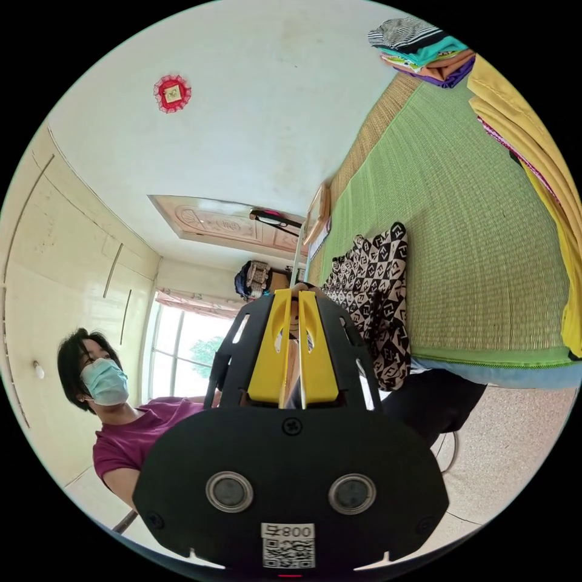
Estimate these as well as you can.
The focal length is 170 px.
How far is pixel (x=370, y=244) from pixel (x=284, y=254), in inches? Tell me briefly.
About 80.9in.
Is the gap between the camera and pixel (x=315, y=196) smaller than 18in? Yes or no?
No.
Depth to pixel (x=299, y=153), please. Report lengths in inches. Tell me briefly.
Pixel (x=299, y=153) sits about 31.4in away.
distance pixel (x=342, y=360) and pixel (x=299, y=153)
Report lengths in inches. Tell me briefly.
Just about 44.8in.
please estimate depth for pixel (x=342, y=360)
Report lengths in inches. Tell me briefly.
Roughly 2.8in from the viewpoint.
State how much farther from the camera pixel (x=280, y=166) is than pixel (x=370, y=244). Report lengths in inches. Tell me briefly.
by 19.1in
